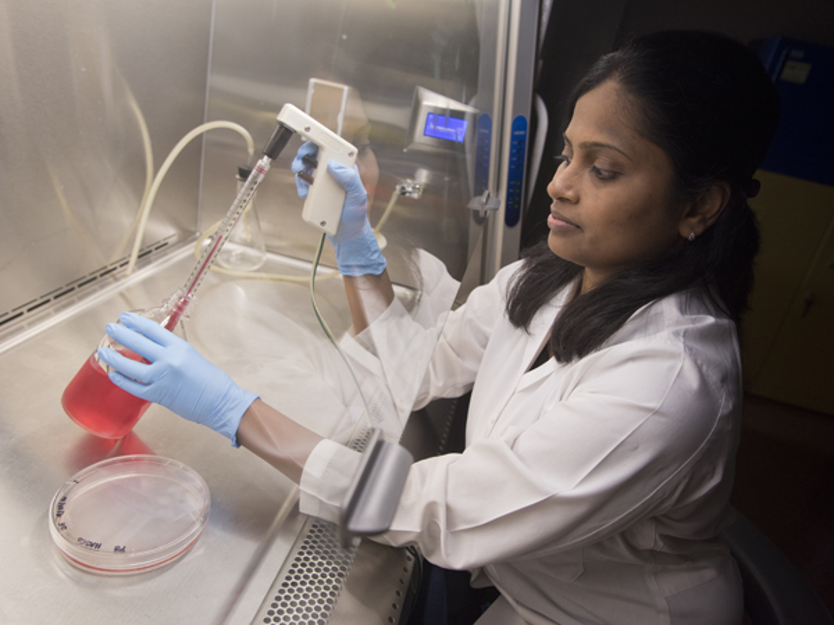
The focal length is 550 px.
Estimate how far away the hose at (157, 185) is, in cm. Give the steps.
Endpoints: (126, 269), (253, 145)
Physical size ~ 41.2 cm
Size in the image = sqrt((253 - 126)**2 + (269 - 145)**2) = 177 px
Distance from the camera = focal length * physical size / size in the image = 550 * 41.2 / 177 = 128.0 cm
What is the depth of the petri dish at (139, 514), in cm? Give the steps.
Endpoints: (48, 514), (207, 514)
Physical size ~ 20.8 cm
Size in the image = 207 - 48 = 159 px
Distance from the camera = focal length * physical size / size in the image = 550 * 20.8 / 159 = 71.9 cm
